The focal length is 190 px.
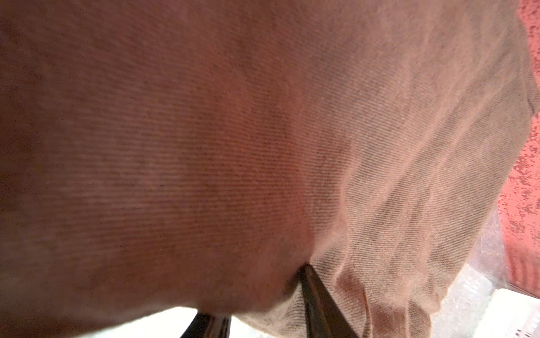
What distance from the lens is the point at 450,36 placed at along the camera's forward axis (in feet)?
0.274

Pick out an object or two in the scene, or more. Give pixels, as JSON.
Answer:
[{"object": "trousers", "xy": [263, 140]}]

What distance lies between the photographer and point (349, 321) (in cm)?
10.6

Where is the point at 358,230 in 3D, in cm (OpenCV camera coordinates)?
(5.3, 3.4, 11.0)

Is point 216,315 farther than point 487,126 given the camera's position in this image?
No

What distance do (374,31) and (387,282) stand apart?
5.34 inches

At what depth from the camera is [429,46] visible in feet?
0.265

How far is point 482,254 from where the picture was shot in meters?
0.327

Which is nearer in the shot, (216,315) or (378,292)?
(216,315)

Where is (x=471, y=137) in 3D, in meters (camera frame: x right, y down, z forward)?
(0.128, -0.018, 0.119)

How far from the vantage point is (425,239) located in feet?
0.442

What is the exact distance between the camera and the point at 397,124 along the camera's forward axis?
0.283 ft

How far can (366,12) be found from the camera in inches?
2.69

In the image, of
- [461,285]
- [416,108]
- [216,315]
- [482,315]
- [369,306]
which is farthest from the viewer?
[482,315]

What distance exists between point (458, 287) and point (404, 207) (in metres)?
0.328

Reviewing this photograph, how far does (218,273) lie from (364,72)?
0.303 feet

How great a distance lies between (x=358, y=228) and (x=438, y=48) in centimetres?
8.8

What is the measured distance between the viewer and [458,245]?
0.495 feet
